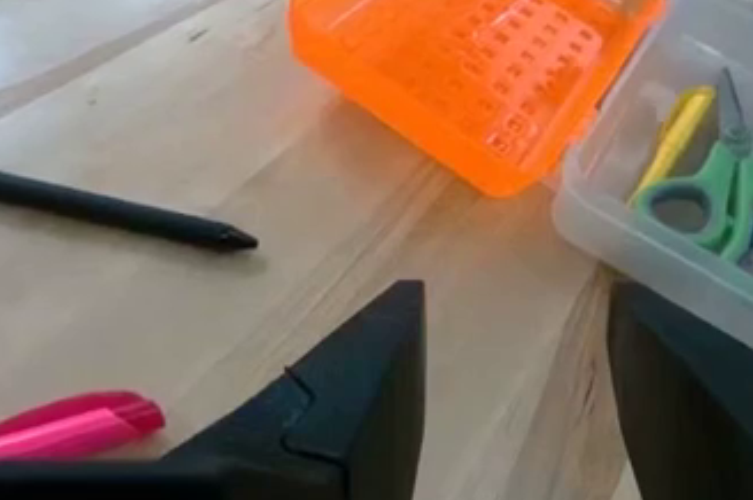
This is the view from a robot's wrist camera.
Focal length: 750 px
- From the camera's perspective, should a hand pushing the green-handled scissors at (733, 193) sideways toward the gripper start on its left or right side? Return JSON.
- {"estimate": "right"}
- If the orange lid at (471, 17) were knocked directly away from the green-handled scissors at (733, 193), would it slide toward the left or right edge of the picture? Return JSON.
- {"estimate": "left"}
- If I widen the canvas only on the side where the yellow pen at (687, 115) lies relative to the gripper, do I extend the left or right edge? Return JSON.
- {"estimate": "right"}
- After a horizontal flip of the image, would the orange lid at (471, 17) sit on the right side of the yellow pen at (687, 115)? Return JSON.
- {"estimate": "yes"}
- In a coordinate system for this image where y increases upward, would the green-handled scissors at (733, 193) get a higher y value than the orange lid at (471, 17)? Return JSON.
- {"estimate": "no"}
